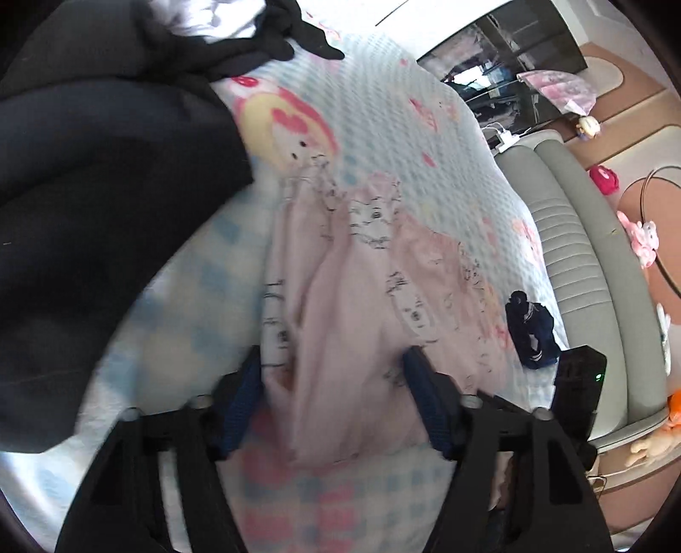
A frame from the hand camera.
Estimate, in the real 3D scene, the distance from the spot at pixel (217,414) to the spot at pixel (343,110). (in centimeters) 32.3
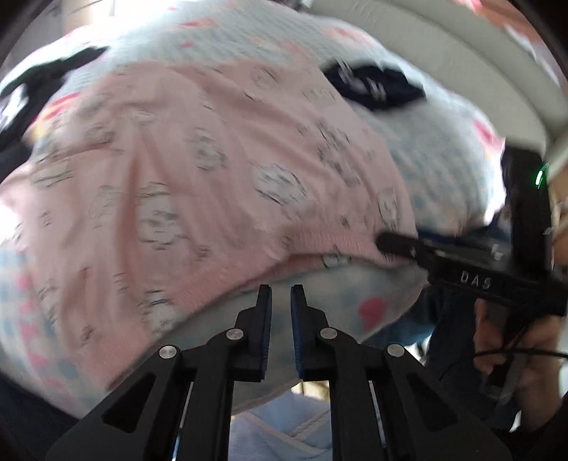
Estimate, in the real 3D scene, the distance from the spot at pixel (448,179) to the spot at pixel (351,201). (in centimeters) 22.2
